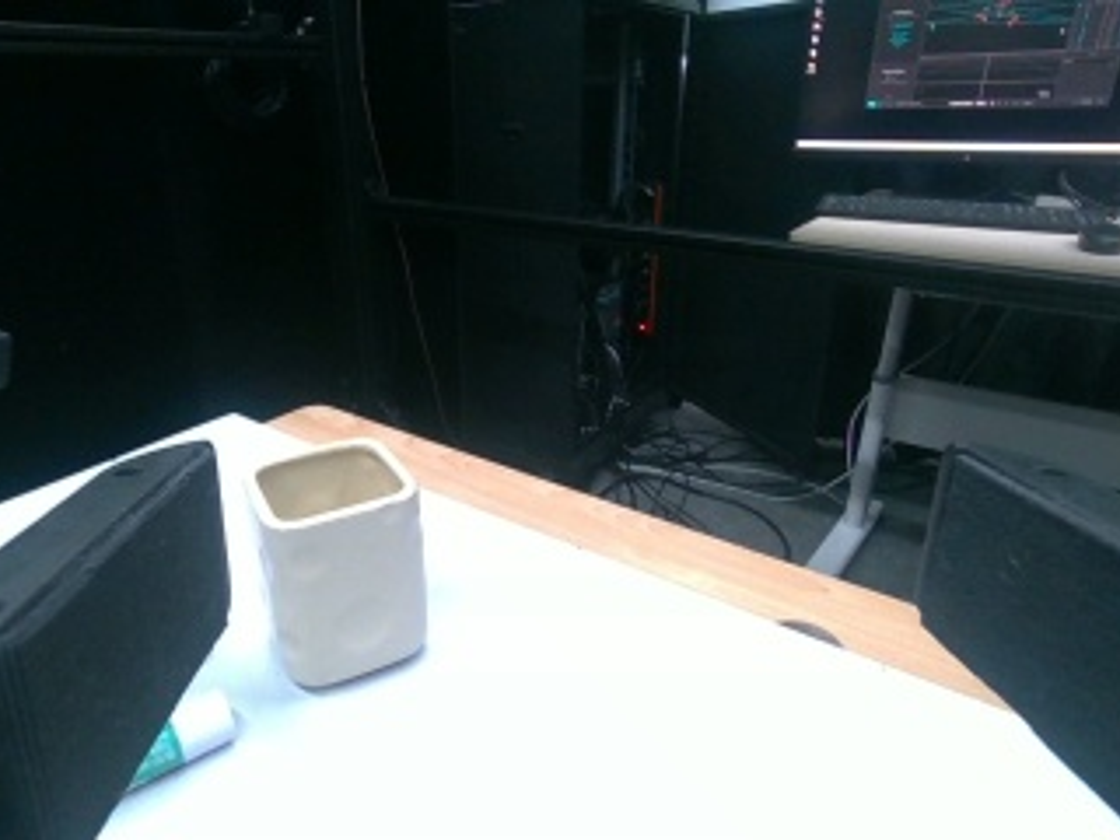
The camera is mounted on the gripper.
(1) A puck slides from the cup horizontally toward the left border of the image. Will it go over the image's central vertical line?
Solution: no
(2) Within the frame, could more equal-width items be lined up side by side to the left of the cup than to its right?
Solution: no
